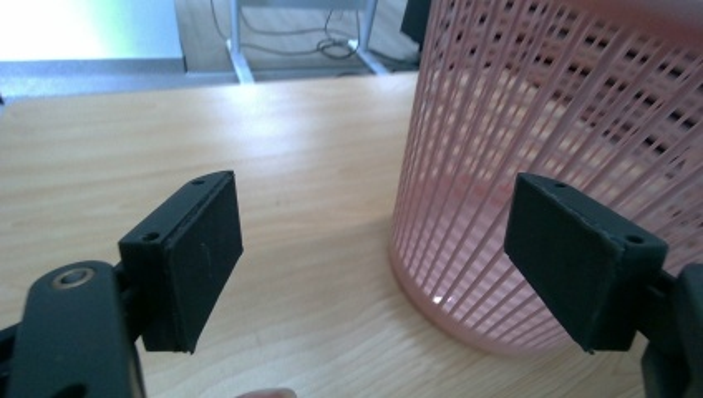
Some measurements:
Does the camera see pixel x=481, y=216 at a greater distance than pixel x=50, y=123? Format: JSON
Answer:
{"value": false}
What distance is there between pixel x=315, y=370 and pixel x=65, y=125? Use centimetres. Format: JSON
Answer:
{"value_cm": 37.7}
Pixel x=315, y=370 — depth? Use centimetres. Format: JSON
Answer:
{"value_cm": 25.4}
